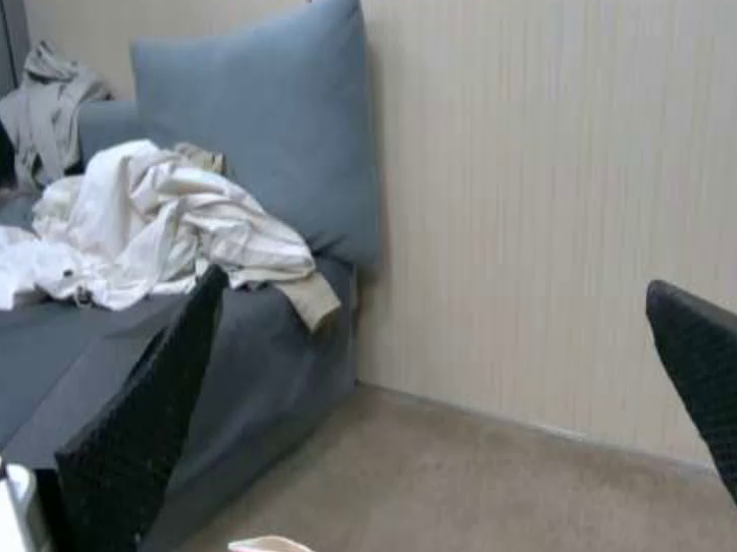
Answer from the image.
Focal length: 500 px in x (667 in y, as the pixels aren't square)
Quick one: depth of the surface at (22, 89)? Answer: Along the camera's viewing axis, the surface at (22, 89) is 1608mm out.
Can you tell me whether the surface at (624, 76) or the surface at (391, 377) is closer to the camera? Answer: Out of the surface at (624, 76) and the surface at (391, 377), closest to the camera is the surface at (624, 76).
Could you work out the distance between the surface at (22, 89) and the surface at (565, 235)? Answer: Taking depth into account, the surface at (22, 89) and the surface at (565, 235) are 1620mm apart.
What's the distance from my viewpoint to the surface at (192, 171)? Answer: The depth of the surface at (192, 171) is 1011mm.
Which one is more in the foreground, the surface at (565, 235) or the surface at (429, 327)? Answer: Of the surface at (565, 235) and the surface at (429, 327), nearest the camera position is the surface at (565, 235).
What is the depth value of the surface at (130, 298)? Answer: The range from the camera to the surface at (130, 298) is 919mm.
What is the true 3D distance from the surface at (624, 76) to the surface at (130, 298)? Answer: Between the surface at (624, 76) and the surface at (130, 298), the distance is 922mm.
